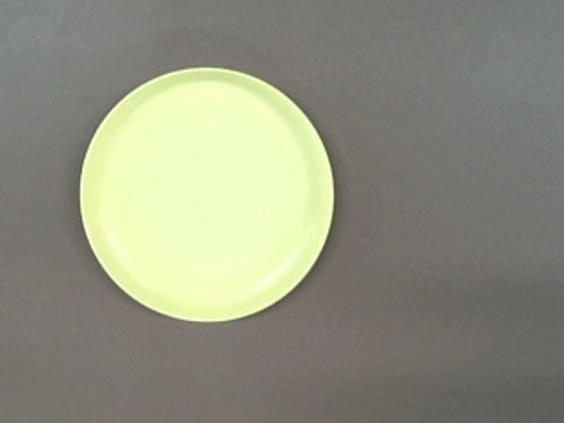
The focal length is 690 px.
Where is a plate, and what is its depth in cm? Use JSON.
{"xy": [206, 193], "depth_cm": 51.8}
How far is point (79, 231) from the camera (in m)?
0.53
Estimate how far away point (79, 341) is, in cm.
55.4
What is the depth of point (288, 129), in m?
0.50
